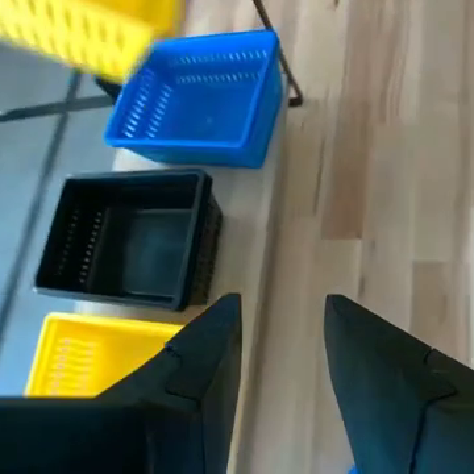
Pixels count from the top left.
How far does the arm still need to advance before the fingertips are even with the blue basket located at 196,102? 39.0 cm
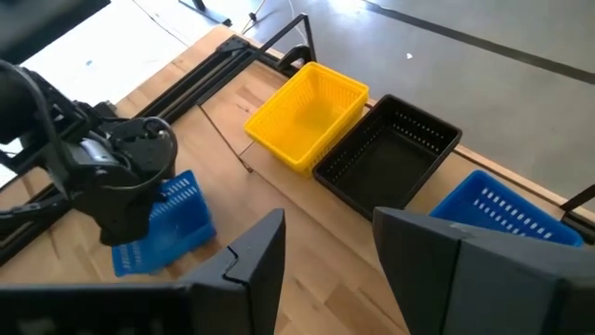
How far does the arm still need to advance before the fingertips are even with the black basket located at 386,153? 34.1 cm
